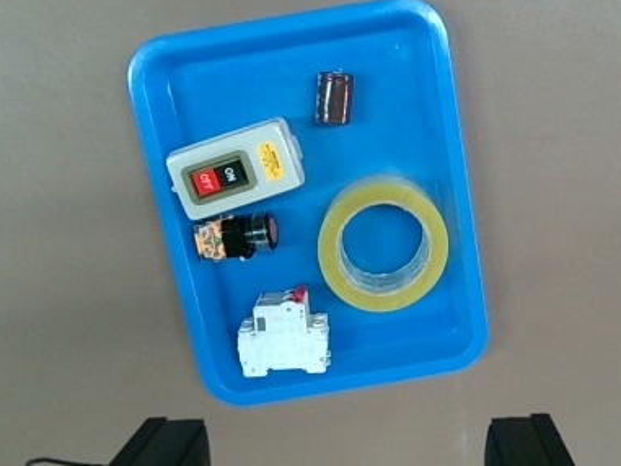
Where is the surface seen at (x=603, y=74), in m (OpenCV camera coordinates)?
(0.258, -0.140, 0.524)

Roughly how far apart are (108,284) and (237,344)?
0.130 metres

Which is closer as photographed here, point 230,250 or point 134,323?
point 230,250

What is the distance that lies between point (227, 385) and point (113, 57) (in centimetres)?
30.3

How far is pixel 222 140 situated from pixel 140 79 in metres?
0.085

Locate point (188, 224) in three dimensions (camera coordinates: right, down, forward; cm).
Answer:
(-10.3, -0.8, 56.0)

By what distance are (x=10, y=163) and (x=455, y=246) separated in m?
0.398

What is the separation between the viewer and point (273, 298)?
1.907 ft

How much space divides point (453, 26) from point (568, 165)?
16.1 centimetres

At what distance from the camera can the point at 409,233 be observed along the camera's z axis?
574 millimetres

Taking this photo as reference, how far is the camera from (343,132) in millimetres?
555

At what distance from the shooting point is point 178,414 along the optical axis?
636mm

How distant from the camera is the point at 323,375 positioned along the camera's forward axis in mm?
586

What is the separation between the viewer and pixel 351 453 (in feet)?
2.082

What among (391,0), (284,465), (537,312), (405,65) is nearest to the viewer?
(391,0)

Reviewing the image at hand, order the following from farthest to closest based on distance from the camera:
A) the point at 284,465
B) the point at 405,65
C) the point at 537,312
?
the point at 284,465 → the point at 537,312 → the point at 405,65

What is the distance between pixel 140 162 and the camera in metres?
0.575

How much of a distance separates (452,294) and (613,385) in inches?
7.55

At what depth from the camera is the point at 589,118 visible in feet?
1.754

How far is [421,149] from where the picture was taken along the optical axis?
55.3 centimetres

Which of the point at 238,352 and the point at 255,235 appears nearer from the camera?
the point at 255,235

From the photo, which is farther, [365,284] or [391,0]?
[365,284]

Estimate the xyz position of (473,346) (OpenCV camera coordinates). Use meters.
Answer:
(0.149, 0.103, 0.565)
